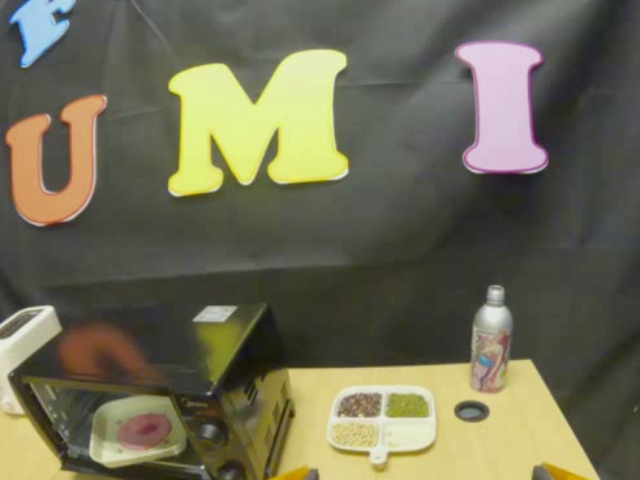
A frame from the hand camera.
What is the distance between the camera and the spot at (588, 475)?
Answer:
About 35.6 cm from the camera.
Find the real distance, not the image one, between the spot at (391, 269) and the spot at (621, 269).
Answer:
It's about 47.8 cm.
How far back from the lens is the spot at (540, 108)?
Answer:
The camera is 67.2 cm from the spot at (540, 108).
